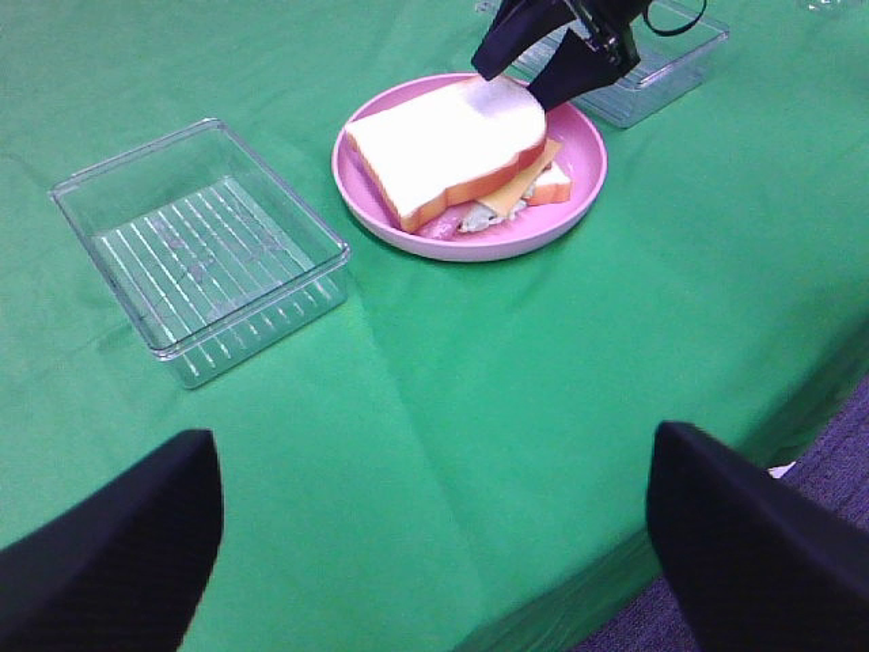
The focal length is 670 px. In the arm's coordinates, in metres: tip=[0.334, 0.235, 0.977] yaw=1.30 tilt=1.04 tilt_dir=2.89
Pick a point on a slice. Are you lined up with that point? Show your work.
Slice: pixel (444, 148)
Where the gripper would land if lowered vertically: below the image
Error right in the image: about 0.009 m
Error up in the image: about 0.341 m
Image right, in the arm's axes = (cos(yaw), sin(yaw)) = (cos(1.30), sin(1.30)) = (0.267, 0.964)
Image up, in the arm's axes = (-sin(yaw), cos(yaw)) = (-0.964, 0.267)
Move = error right * image right + error up * image up = 0.009 * (0.267, 0.964) + 0.341 * (-0.964, 0.267) = (-0.326, 0.100) m
Goal = tip + move = (0.334, 0.235) + (-0.326, 0.100) = (0.008, 0.335) m
Length of the move = sqrt((-0.326)^2 + 0.100^2) = 0.341 m
Lined up (within 0.02 m)? 0.341 >= 0.02, so no
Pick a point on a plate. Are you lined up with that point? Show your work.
Plate: pixel (538, 224)
Where the gripper would land if lowered vertically: below the image
Error right in the image: about 0.079 m
Error up in the image: about 0.304 m
Image right, in the arm's axes = (cos(yaw), sin(yaw)) = (cos(1.30), sin(1.30)) = (0.267, 0.964)
Image up, in the arm's axes = (-sin(yaw), cos(yaw)) = (-0.964, 0.267)
Move = error right * image right + error up * image up = 0.079 * (0.267, 0.964) + 0.304 * (-0.964, 0.267) = (-0.272, 0.157) m
Goal = tip + move = (0.334, 0.235) + (-0.272, 0.157) = (0.062, 0.392) m
Length of the move = sqrt((-0.272)^2 + 0.157^2) = 0.314 m
Lined up (within 0.02 m)? 0.314 >= 0.02, so no
